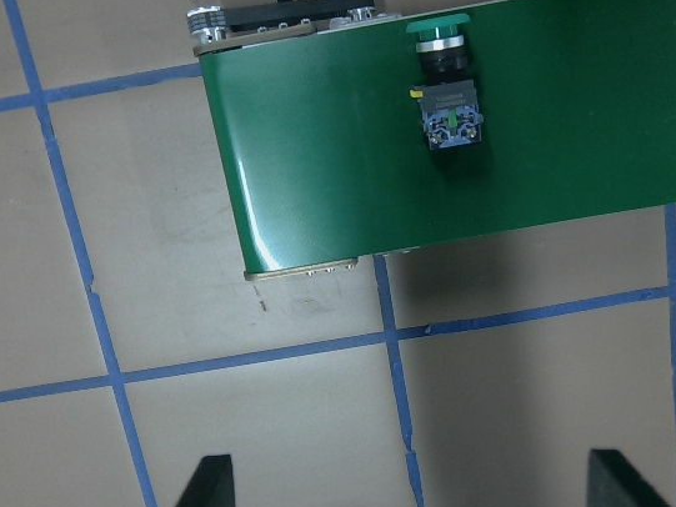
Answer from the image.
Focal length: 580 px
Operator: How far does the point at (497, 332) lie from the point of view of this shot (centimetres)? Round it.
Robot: about 49 cm
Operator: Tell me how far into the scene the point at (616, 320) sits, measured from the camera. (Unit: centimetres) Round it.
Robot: about 48 cm
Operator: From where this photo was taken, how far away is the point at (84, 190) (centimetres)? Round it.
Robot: about 47 cm
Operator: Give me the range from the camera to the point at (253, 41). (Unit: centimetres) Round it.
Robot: about 37 cm
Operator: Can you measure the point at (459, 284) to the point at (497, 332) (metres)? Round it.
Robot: about 0.06 m
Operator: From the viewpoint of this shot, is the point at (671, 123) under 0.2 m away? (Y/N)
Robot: N
